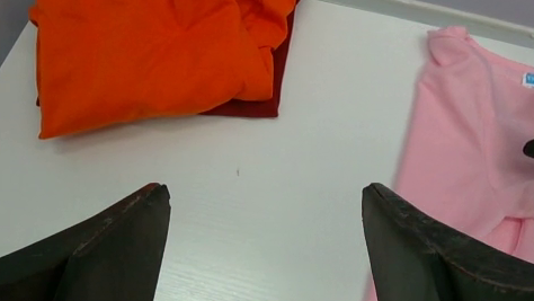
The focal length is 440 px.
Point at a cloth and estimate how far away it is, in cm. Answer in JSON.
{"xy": [143, 35], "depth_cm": 42.9}
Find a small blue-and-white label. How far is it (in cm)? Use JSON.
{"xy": [532, 80], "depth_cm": 50.2}
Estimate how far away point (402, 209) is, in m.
0.116
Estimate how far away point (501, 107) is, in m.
0.480
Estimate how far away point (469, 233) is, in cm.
41.2
